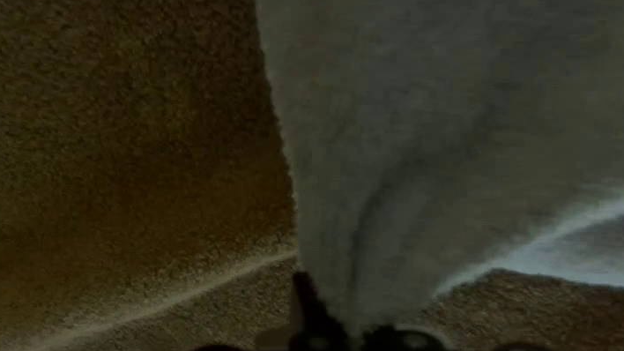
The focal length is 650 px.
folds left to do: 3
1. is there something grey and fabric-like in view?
yes, there's a grey piece of fabric in view.
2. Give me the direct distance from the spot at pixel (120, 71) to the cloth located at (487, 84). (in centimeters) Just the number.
15.6
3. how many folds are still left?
3 folds
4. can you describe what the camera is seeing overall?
it's a dim close-up of soft, fabric-like material. a greyish piece hangs down on the right, with a fuzzy brown surface on the left. the dark tips of what looks like a gripper show at the bottom edge.
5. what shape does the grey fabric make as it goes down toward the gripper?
a rough, downward-pointing triangle
